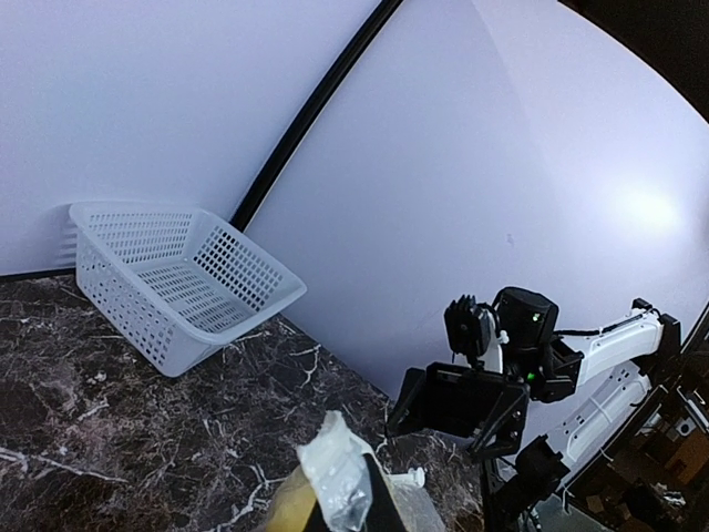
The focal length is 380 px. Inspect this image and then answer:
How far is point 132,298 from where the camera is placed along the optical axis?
0.365m

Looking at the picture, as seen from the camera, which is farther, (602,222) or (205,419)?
(602,222)

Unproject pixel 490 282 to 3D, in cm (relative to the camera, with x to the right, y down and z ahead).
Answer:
(29.3, 2.9, 73.1)

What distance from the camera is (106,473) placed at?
24.6 cm

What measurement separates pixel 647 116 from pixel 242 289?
3.025ft

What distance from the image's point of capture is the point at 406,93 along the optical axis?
0.747 metres

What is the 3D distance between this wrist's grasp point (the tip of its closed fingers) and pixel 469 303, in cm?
24.5

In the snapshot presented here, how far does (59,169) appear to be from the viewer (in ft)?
1.154

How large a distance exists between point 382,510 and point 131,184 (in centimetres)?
55.6

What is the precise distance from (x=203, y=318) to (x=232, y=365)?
9.2cm

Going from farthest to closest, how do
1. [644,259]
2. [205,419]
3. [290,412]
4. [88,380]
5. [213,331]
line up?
[644,259], [213,331], [290,412], [205,419], [88,380]

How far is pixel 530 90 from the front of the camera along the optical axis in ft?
2.206

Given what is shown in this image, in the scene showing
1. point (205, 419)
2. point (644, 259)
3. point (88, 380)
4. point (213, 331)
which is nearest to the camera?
point (88, 380)

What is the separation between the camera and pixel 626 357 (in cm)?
42.5

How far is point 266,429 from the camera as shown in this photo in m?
0.436

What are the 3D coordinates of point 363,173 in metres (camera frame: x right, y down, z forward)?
(0.039, -0.199, 0.785)

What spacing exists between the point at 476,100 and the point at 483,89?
3.0 cm

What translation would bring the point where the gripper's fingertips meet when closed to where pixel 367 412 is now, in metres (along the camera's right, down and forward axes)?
(0.035, 0.192, 0.523)

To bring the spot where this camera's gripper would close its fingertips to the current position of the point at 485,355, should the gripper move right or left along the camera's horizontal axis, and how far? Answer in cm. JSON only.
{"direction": "right", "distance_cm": 13.5}

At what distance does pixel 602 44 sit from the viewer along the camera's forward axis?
60.8 centimetres

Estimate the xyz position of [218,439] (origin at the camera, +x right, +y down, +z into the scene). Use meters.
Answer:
(-0.138, 0.188, 0.372)

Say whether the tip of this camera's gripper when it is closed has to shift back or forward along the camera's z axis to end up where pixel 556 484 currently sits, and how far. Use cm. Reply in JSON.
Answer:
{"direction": "back", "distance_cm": 2.5}

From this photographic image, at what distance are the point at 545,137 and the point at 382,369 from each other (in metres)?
0.601

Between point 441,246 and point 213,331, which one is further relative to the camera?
point 441,246

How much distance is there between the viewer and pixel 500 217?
71.6 centimetres

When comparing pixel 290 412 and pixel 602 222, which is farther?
pixel 602 222

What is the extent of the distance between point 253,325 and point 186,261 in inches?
12.65
